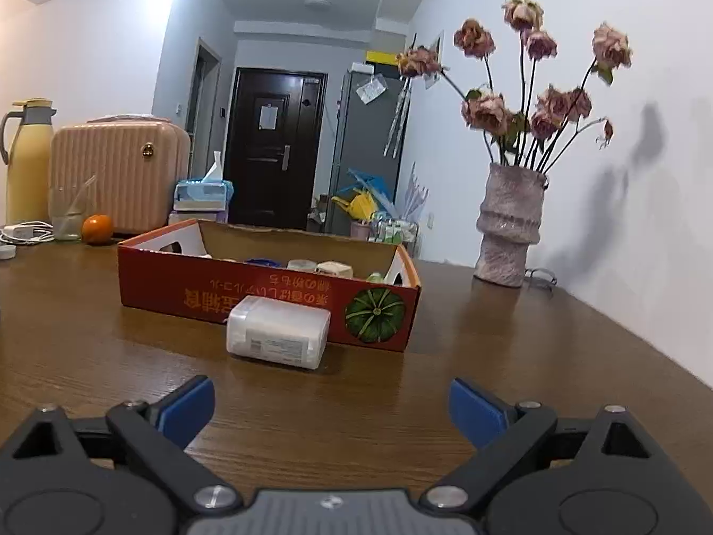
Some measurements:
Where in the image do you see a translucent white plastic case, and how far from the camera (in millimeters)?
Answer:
(278, 332), 325 millimetres
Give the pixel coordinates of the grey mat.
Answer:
I don't see the grey mat anywhere in the frame.
